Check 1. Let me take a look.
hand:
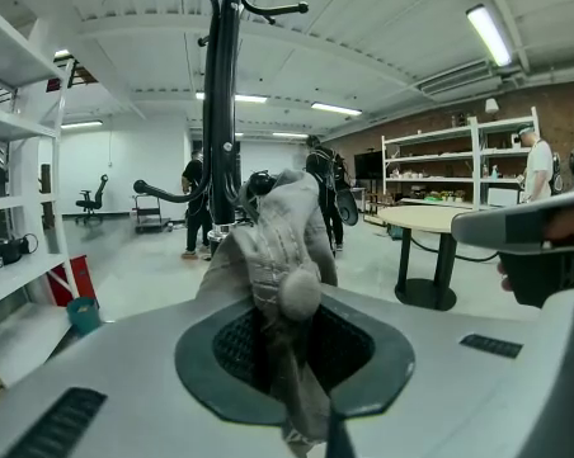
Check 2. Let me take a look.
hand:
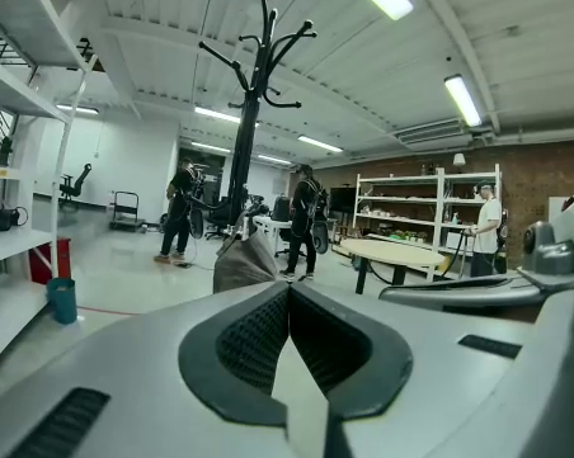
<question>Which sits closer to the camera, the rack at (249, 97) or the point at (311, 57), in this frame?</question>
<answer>the rack at (249, 97)</answer>
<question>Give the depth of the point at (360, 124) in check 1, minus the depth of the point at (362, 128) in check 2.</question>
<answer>0.69 m</answer>
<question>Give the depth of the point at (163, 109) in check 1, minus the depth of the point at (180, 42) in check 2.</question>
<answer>1.87 m</answer>
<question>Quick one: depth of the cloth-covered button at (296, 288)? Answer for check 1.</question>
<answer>0.08 m</answer>
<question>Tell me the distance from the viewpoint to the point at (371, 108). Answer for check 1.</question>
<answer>3.71 m</answer>
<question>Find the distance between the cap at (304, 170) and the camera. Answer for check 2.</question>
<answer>2.48 m</answer>
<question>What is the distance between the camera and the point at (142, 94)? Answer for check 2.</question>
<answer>2.61 m</answer>
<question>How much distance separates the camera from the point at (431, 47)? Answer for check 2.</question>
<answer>1.14 m</answer>
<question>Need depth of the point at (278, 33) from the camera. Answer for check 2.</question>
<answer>1.38 m</answer>
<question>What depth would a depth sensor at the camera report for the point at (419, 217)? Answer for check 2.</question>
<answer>3.37 m</answer>
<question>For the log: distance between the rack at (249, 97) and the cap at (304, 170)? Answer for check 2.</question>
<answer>2.13 m</answer>
